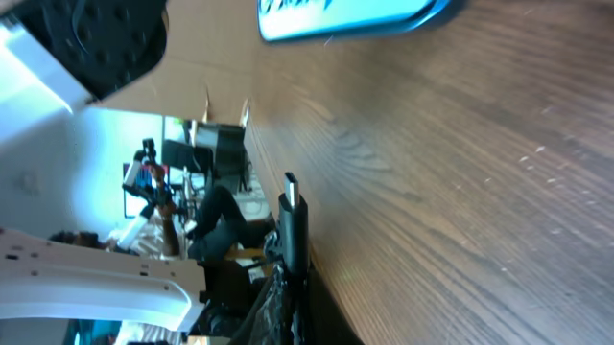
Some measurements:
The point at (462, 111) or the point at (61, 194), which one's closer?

The point at (462, 111).

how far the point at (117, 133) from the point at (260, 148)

3.90 m.

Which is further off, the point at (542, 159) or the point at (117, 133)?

The point at (117, 133).

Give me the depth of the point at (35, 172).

3.65 m.

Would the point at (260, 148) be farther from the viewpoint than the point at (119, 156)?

No.

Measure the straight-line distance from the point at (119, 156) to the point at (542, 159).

4.49 m.

